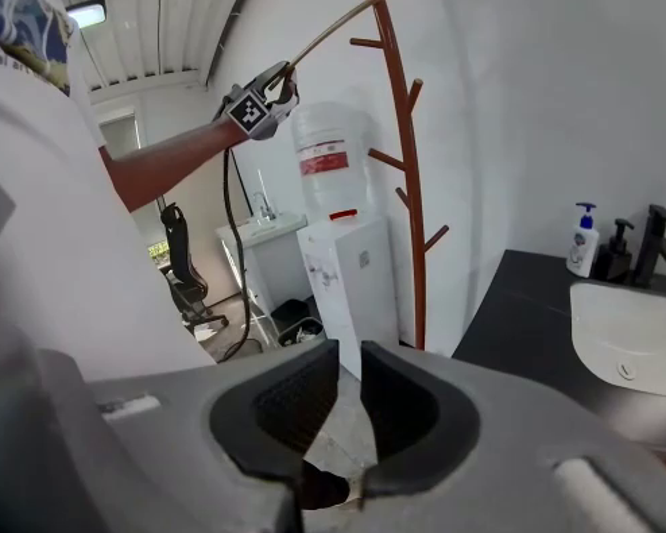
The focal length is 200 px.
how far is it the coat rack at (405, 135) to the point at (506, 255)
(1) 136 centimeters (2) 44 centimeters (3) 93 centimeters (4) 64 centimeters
2
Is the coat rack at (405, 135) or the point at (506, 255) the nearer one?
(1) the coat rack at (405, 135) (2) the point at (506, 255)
1
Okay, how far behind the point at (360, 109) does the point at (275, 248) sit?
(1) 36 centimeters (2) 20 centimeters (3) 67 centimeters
3
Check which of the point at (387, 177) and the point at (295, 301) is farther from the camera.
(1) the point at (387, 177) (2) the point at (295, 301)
2
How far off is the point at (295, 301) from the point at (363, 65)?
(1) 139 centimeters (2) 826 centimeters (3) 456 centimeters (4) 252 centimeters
1
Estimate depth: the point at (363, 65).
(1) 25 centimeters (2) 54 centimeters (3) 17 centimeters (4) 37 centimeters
2
